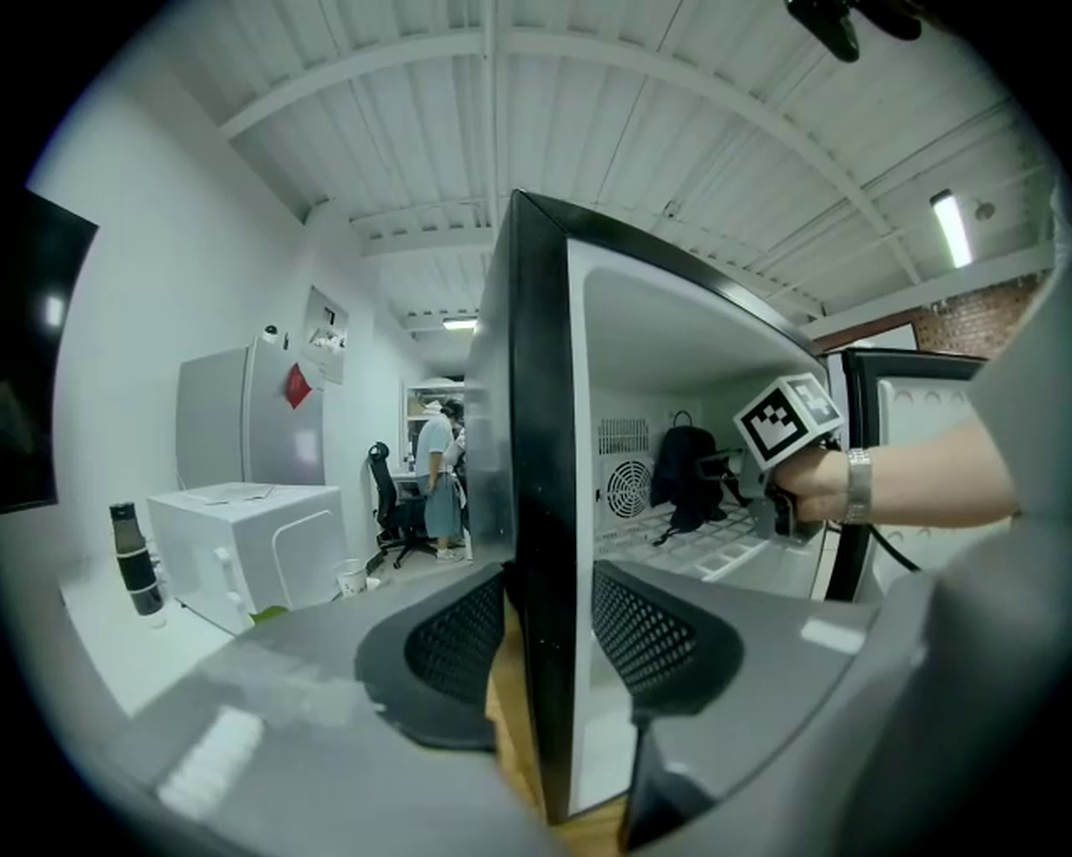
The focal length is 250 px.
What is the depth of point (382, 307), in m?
2.439
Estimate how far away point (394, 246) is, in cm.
175.3
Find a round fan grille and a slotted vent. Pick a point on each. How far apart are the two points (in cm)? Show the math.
Round fan grille: at (630, 481), depth ≈ 33.7 cm
Slotted vent: at (620, 436), depth ≈ 34.4 cm
Offset in the image plane ≈ 6.4 cm
Depth offset = 34.4 - 33.7 = 0.7 cm
Distance = sqrt(offset in the image plane^2 + depth offset^2) = sqrt(6.4^2 + 0.7^2) = 6.4 cm
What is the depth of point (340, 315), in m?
1.582
